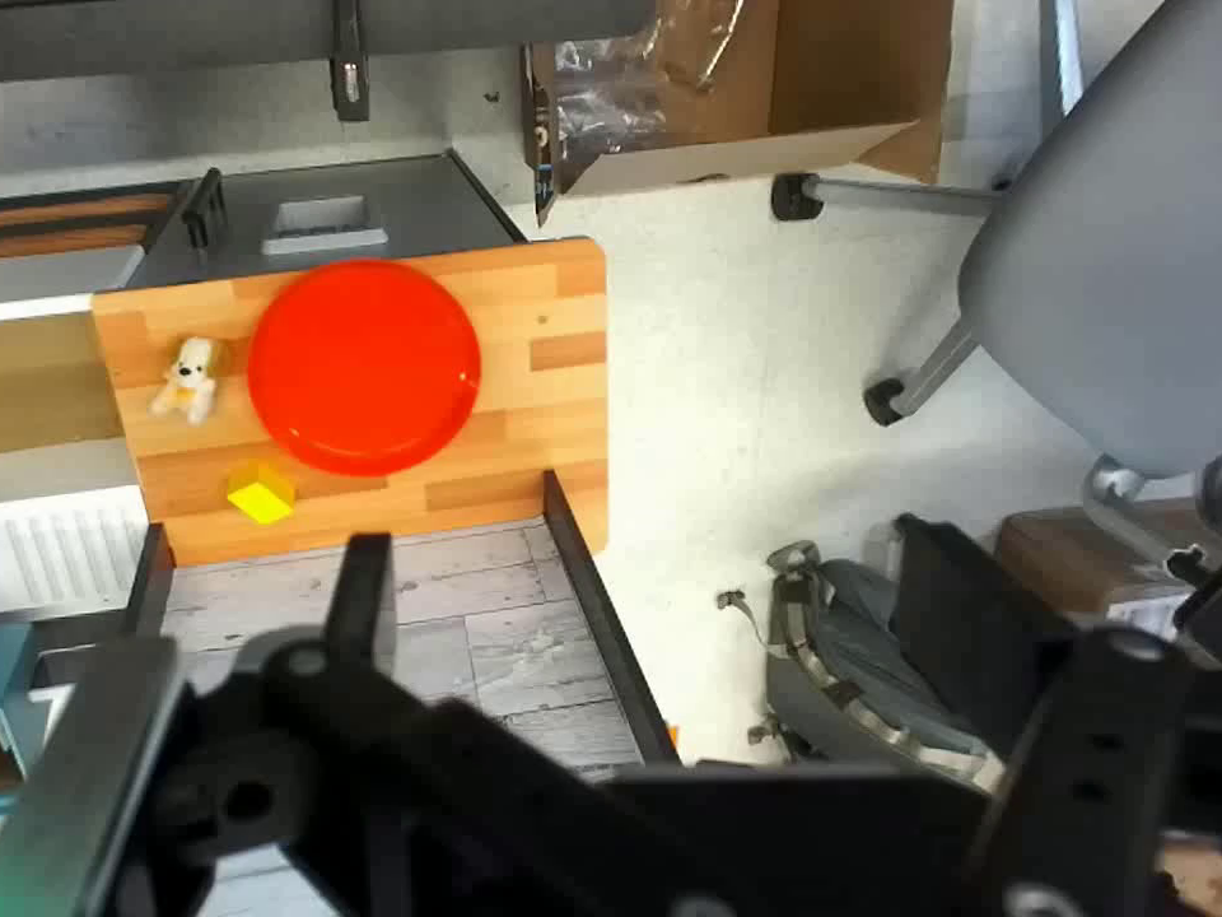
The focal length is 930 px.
Does a 30 centimeters opening suffice to grasp the round orange-red plate across its width? (yes/no)

Yes

Give me the depth of the plush toy located at (190,386).

70.1 centimeters

Work out how far the plush toy located at (190,386) is from the round orange-red plate located at (365,352).

13.5 centimeters

